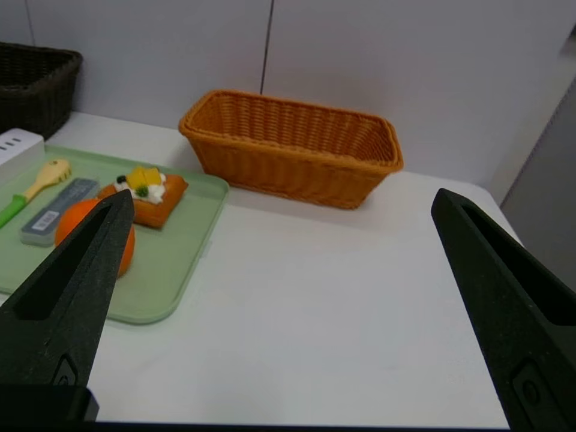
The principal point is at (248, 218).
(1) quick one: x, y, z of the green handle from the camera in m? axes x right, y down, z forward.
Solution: (-0.272, 0.001, 0.426)
